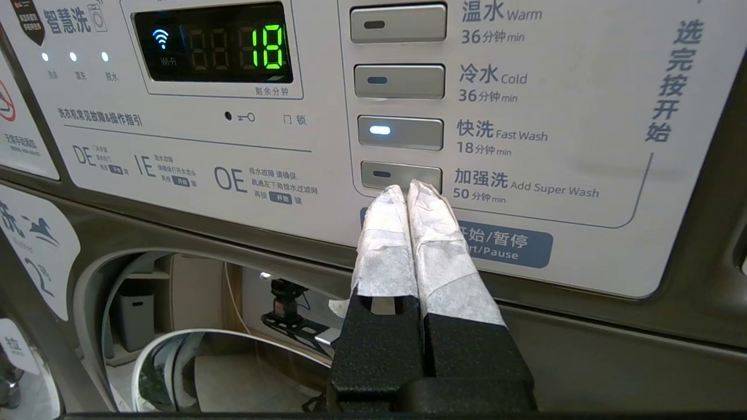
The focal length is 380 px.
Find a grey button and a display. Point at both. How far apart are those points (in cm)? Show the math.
Grey button: pixel (405, 82), depth ≈ 11.9 cm
Display: pixel (211, 44), depth ≈ 14.5 cm
Offset across the image ≈ 7.7 cm
Depth offset = 14.5 - 11.9 = 2.6 cm
Distance = sqrt(offset across the image^2 + depth offset^2) = sqrt(7.7^2 + 2.6^2) = 8.1 cm
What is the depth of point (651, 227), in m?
0.112
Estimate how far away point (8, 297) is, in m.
0.464
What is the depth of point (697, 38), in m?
0.089
